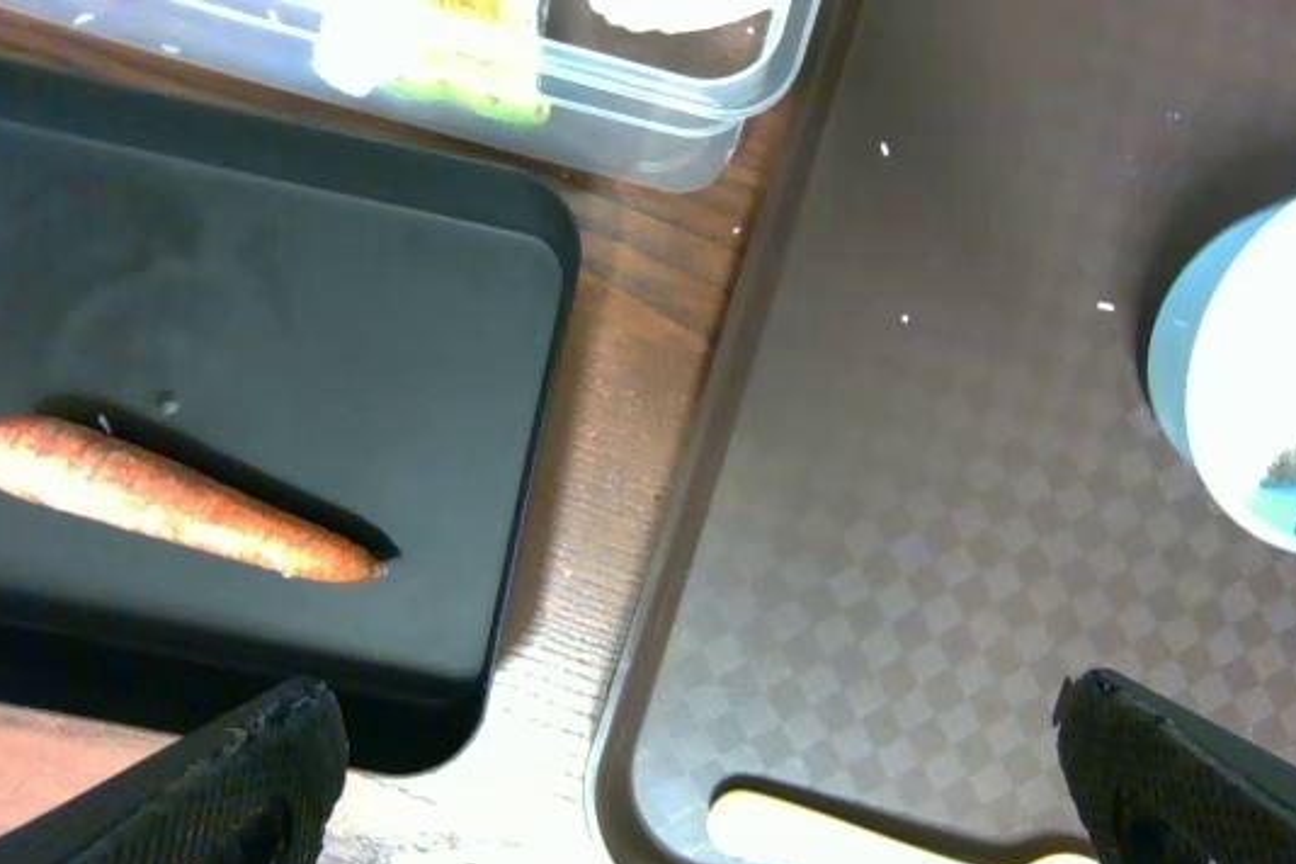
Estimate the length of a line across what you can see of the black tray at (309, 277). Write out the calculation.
Physical span ≈ 20.3 cm
Opposite edges: (125, 720), (254, 118)
Apparent span = √((254 − 125)² + (720 − 118)²) = 616 px
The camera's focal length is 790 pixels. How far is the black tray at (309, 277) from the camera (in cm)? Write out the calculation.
Depth = focal length × physical span / apparent span = 790 × 20.3 / 616 = 26.0 cm
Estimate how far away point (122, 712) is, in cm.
25.2
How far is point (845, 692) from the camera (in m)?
0.282
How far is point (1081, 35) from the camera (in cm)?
29.2
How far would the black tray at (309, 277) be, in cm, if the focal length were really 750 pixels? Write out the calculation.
Depth = focal length × physical span / apparent span = 750 × 20.3 / 616 = 24.7 cm
